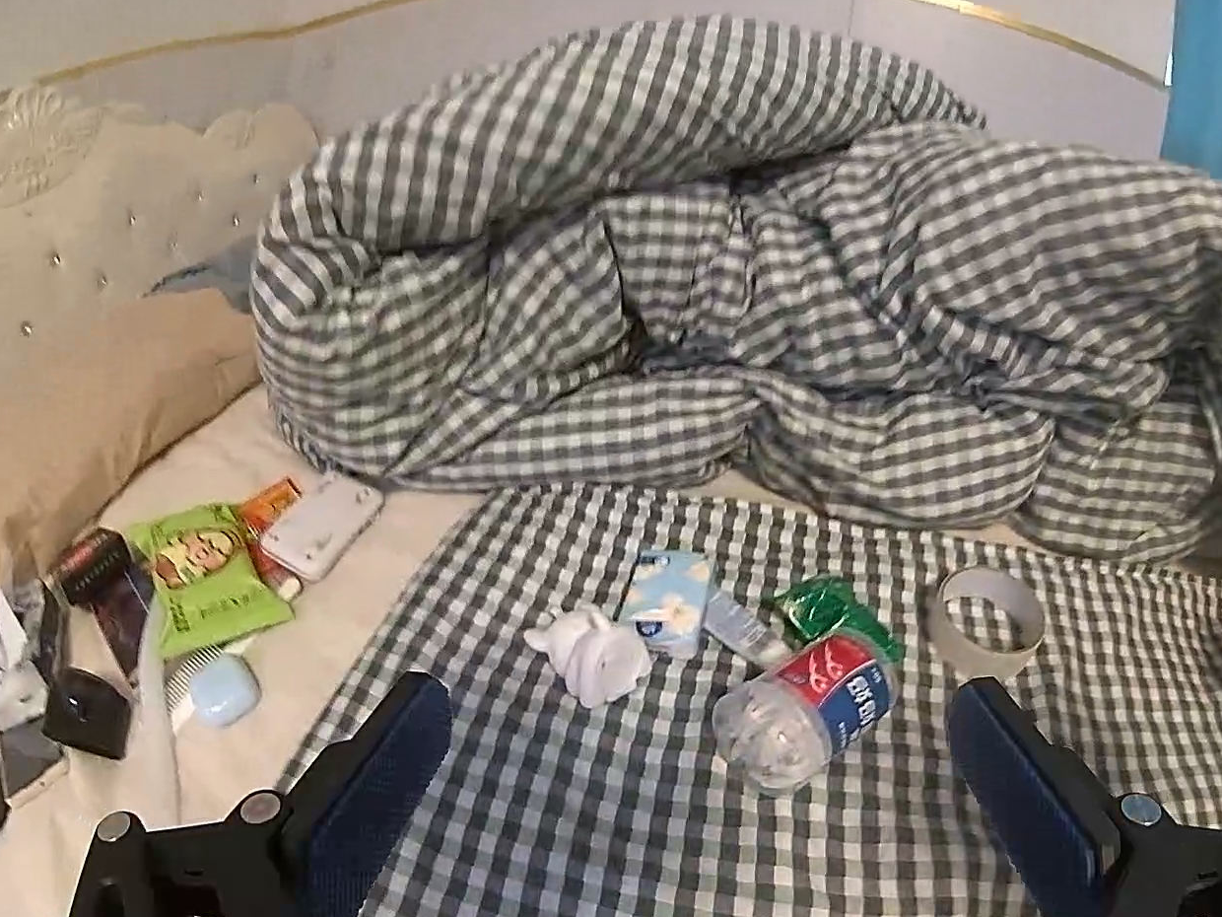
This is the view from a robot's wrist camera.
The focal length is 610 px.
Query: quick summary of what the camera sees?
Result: A gripper's two fingers reach over a bed strewn with small items like packets and a clear plastic container, with a bunched-up cover and a pale headboard behind.
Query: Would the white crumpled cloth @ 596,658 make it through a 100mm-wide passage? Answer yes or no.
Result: yes
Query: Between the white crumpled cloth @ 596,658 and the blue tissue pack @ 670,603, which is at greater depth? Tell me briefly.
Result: I'd go with the blue tissue pack.
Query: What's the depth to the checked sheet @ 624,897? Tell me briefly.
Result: Somewhere near 246mm.
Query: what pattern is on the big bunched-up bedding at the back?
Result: dark and white checks
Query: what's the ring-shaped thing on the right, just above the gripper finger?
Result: It looks like a roll of tape.
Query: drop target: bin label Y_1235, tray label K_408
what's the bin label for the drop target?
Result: The bin label is Y_1235.
